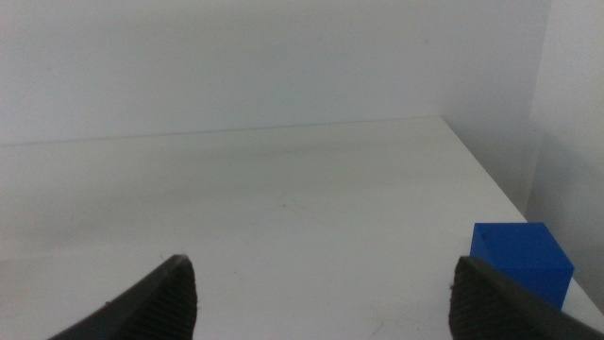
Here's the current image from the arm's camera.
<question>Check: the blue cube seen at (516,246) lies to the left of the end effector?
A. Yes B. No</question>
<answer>B.</answer>
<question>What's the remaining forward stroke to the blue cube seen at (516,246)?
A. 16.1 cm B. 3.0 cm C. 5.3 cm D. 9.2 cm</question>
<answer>A.</answer>
